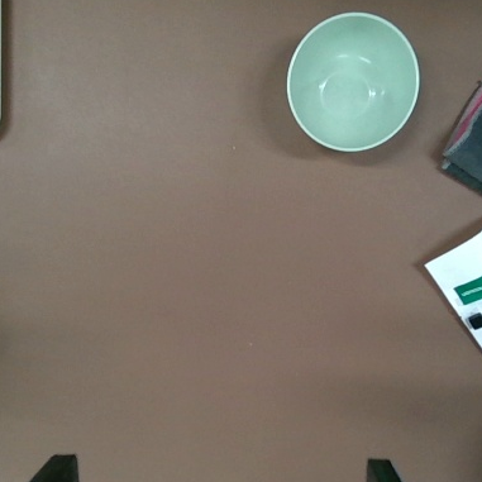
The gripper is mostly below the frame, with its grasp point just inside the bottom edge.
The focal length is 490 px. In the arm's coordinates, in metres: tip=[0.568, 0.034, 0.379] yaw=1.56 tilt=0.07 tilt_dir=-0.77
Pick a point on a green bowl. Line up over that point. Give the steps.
Green bowl: pixel (352, 80)
Going straight down, the gripper lands at: (263, 286)
Gap right in the image ~ 0.091 m
Gap up in the image ~ 0.211 m
Image right, in the arm's axes = (cos(yaw), sin(yaw)) = (cos(1.56), sin(1.56)) = (0.011, 1.000)
Image up, in the arm's axes = (-sin(yaw), cos(yaw)) = (-1.000, 0.011)
Move = gap right * image right + gap up * image up = 0.091 * (0.011, 1.000) + 0.211 * (-1.000, 0.011) = (-0.210, 0.093) m
Goal = tip + move = (0.568, 0.034) + (-0.210, 0.093) = (0.358, 0.127) m
Length of the move = sqrt((-0.210)**2 + 0.093**2) = 0.230 m
Lined up already (within 0.02 m)? 0.230 >= 0.02, so no
